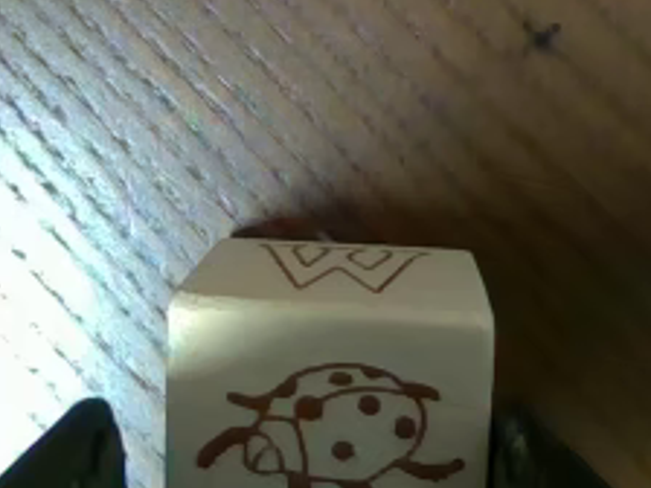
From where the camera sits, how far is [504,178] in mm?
116

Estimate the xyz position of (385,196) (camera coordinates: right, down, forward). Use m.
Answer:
(0.007, -0.006, 0.117)

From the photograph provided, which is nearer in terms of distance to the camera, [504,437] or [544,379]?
[504,437]

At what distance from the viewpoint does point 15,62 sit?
117mm

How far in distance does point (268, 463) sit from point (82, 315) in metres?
0.042

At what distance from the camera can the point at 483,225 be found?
11.7cm

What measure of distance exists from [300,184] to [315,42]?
0.018 metres

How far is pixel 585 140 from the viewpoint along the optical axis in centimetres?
11.4

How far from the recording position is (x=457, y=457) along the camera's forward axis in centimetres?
9.1

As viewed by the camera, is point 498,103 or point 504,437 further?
point 498,103

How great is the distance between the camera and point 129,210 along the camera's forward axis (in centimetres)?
12.0

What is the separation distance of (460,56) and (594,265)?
30mm

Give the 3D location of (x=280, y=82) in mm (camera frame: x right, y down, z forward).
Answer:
(-6, -20, 115)

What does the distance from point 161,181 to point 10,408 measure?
0.037 metres

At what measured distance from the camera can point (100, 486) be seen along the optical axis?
87mm

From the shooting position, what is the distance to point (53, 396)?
0.126 metres

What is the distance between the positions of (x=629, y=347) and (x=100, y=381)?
67 mm

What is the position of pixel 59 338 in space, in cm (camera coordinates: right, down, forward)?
(-3.5, 1.2, 12.4)

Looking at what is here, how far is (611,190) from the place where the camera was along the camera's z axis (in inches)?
4.54

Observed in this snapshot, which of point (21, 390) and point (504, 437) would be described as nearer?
point (504, 437)
